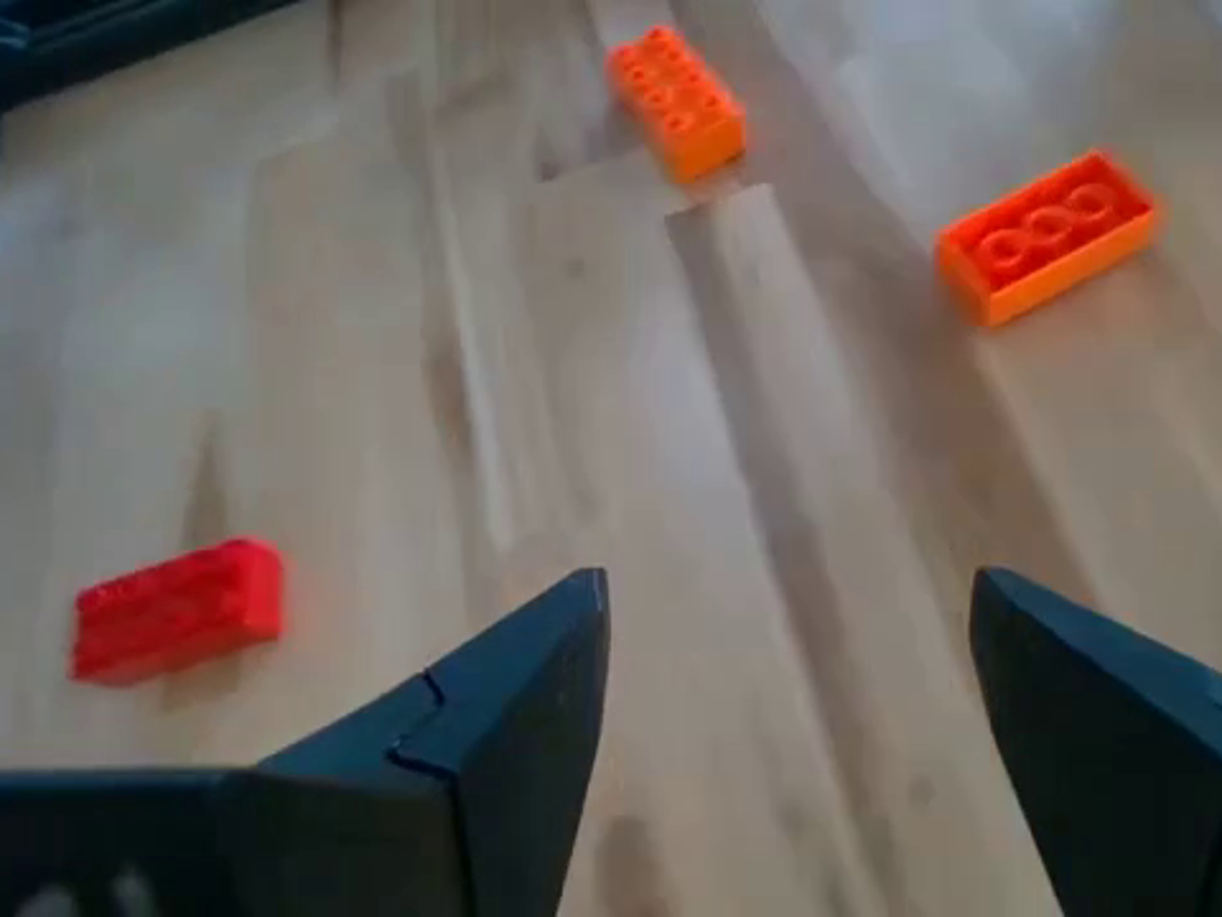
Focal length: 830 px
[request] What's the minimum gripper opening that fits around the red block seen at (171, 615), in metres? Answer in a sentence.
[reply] Width-wise, the red block seen at (171, 615) comes in at 0.034m.
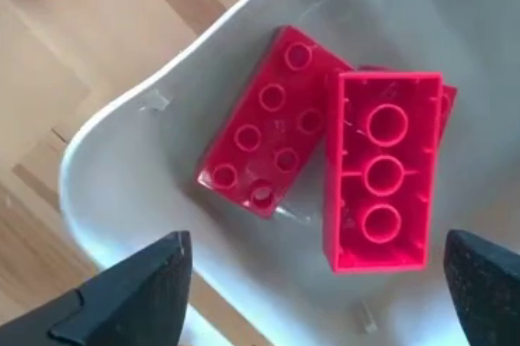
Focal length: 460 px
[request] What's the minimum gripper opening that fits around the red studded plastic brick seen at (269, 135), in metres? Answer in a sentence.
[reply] Width-wise, the red studded plastic brick seen at (269, 135) comes in at 0.031m.
